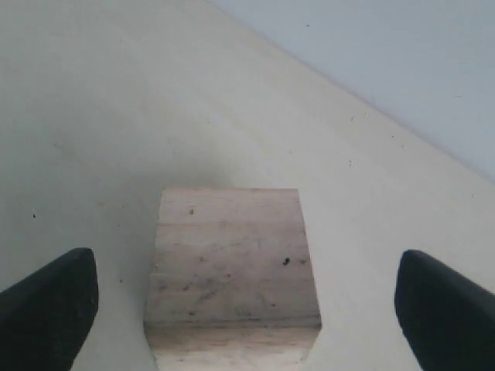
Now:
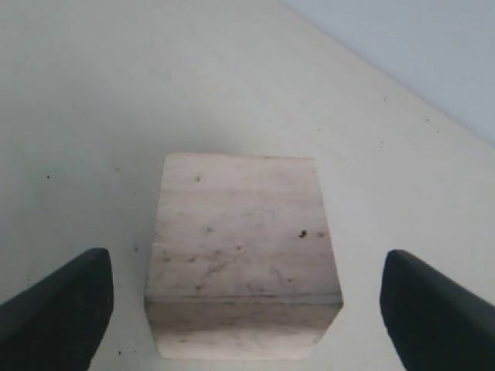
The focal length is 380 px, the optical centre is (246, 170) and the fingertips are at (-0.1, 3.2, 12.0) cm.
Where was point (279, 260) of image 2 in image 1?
[264, 286]
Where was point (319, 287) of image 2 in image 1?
[299, 310]
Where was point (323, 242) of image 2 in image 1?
[304, 268]
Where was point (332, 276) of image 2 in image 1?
[312, 300]
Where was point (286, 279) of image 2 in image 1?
[270, 304]
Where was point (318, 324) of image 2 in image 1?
[301, 343]
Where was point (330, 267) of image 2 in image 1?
[310, 292]
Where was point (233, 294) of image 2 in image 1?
[223, 319]
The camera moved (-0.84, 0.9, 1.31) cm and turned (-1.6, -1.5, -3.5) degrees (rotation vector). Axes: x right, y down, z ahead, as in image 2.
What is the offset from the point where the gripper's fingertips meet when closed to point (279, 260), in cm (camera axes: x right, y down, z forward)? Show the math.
In image 1: (264, 286)
Lens distortion: small
Without the rotation = (264, 286) rotated by (1.6, 1.5, 3.5) degrees = (267, 276)
Parallax in y = 276 - 260 = 16 px
Pixels from centre = 276 - 170 = 106 px
Depth = (focal length * move down - pixels from centre * move ahead) / parallax = (380 * 0.9 - 106 * 1.31) / 16 = (342 - 138.86) / 16 = 203.14 / 16 = 12.7 cm
Right of the camera = (x - centre x) * depth / focal length = (279 - 246) * 12.7 / 380 = 1.1 cm
Down from the camera = (y - centre y) * depth / focal length = (260 - 170) * 12.7 / 380 = 3.0 cm
From the fingertips = (right, down, depth) - fingertips = (1.1, 3.0, 12.7) - (-0.1, 3.2, 12.0) = (1.2, -0.2, 0.7) cm
Between the fingers? maybe
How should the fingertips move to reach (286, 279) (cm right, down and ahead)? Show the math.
In image 1: (270, 304)
Lens distortion: small
Without the rotation = (270, 304) rotated by (1.6, 1.5, 3.5) degrees = (272, 294)
Parallax in y = 294 - 279 = 15 px
Pixels from centre = 294 - 170 = 124 px
Depth = (focal length * move down - pixels from centre * move ahead) / parallax = (380 * 0.9 - 124 * 1.31) / 15 = (342 - 162.44) / 15 = 179.56 / 15 = 12.0 cm
Right of the camera = (x - centre x) * depth / focal length = (286 - 246) * 12.0 / 380 = 1.3 cm
Down from the camera = (y - centre y) * depth / focal length = (279 - 170) * 12.0 / 380 = 3.4 cm
From the fingertips = (right, down, depth) - fingertips = (1.3, 3.4, 12.0) - (-0.1, 3.2, 12.0) = (1.4, 0.2, 0.0) cm
Between the fingers? yes
